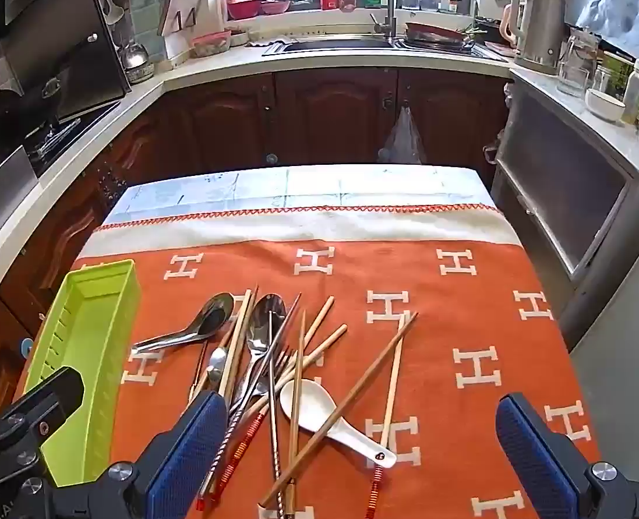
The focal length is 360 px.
I need to know which of the point at (88, 360) and the point at (476, 254) is farther from the camera.
=> Farther: the point at (476, 254)
What's the camera's distance to the point at (247, 370)?
=> 12.9 inches from the camera.
Depth check: which is nearer the camera, the point at (136, 323) or the point at (603, 327)?
=> Pretty sure it's the point at (136, 323).
please estimate depth for the point at (246, 357)
=> Around 13.5 inches.
In three-dimensional space, how far apart are the point at (136, 323) and the point at (88, 360)?
=> Straight line: 3.1 inches.
Give me the direct distance from the point at (401, 455) to the point at (247, 370).
=> Somewhere around 6.4 inches.
Could you estimate how far the point at (401, 455) is from the camera?
=> I'd estimate 10.2 inches.
